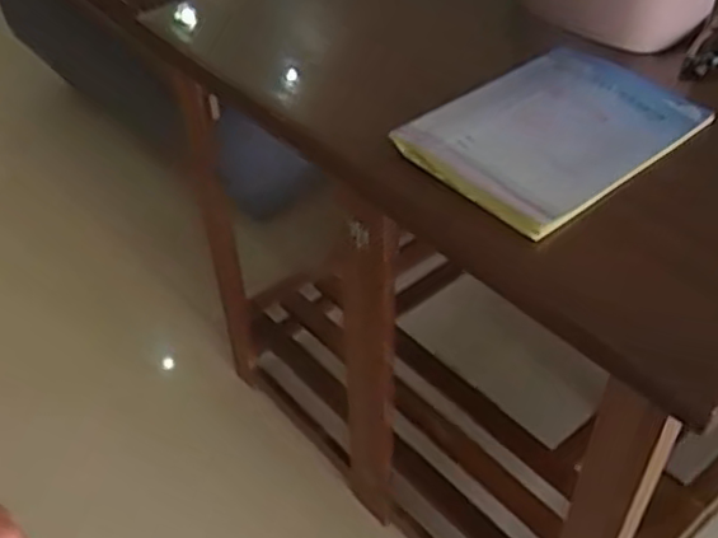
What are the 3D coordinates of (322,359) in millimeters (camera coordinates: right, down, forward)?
(-61, 148, 1316)

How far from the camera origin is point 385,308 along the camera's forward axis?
4.363 feet

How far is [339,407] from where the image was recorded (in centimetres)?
123.9

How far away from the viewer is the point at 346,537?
52.92 inches

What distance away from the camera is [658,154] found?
0.742m

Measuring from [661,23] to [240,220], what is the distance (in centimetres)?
96.2

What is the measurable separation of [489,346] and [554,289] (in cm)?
111.4

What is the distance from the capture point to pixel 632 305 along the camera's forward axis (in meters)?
0.632

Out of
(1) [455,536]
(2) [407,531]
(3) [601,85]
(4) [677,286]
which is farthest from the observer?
(2) [407,531]

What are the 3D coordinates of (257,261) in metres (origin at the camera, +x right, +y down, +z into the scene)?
(-0.220, -0.016, 1.736)

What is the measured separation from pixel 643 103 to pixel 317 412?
2.306 ft

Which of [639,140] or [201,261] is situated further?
[201,261]

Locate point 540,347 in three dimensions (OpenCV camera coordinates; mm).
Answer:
(377, 164, 1672)

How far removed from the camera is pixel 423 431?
3.890ft

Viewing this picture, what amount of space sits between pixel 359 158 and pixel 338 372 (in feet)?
1.908

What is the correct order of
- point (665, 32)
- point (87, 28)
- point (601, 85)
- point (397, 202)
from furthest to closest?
point (87, 28), point (665, 32), point (601, 85), point (397, 202)

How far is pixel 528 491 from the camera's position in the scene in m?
1.100

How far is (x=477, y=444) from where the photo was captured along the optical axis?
116.5 cm

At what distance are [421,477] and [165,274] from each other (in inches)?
32.67

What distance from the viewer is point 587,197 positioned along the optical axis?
0.695 metres

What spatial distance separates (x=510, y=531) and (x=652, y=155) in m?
0.553

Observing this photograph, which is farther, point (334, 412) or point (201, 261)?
point (201, 261)

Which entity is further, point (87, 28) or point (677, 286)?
point (87, 28)
